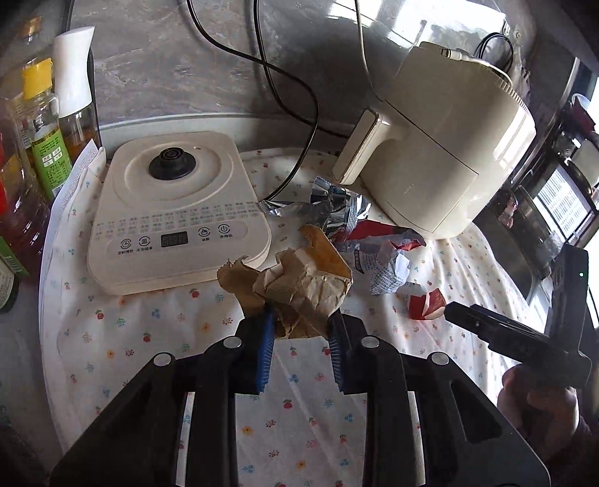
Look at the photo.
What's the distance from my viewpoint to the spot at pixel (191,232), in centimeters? ~18.6 cm
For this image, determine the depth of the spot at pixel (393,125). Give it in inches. ~9.5 in
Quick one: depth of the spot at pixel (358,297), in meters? ~0.223 m
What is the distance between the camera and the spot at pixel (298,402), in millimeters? ~149 mm
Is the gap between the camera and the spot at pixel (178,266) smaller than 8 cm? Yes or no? no
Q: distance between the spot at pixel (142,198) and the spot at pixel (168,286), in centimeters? ~9.9 cm
